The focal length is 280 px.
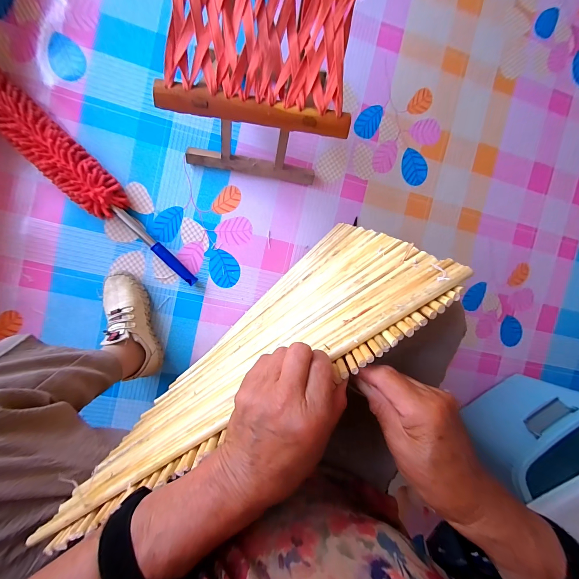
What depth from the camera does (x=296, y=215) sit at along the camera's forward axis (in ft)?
2.243

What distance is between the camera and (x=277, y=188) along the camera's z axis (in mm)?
670

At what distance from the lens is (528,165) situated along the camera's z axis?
0.739 metres

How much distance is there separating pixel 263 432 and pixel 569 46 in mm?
1141

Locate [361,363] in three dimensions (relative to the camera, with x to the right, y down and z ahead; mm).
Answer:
(59, 60, 232)

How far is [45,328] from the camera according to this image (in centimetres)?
62.1

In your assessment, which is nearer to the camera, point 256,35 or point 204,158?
point 256,35

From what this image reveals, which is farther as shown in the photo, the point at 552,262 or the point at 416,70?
the point at 552,262

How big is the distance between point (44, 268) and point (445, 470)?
2.547 ft

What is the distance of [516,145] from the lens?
726 mm

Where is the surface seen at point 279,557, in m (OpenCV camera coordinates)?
(-0.008, 0.202, 0.215)

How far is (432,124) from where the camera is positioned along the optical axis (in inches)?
27.49

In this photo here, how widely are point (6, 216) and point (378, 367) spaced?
0.787 meters

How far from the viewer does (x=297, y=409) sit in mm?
192

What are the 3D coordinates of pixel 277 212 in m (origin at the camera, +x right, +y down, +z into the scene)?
(-0.028, -0.183, 0.677)

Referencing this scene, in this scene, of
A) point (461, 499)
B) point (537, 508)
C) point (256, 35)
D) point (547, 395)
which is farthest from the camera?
point (547, 395)

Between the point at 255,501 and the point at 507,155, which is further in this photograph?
the point at 507,155

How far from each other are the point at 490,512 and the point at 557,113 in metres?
0.964

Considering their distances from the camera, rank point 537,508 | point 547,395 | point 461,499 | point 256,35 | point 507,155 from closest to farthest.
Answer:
point 461,499
point 256,35
point 537,508
point 547,395
point 507,155

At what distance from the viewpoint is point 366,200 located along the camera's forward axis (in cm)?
69.7

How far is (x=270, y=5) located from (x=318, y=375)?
50.3 cm

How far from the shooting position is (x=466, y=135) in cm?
72.6
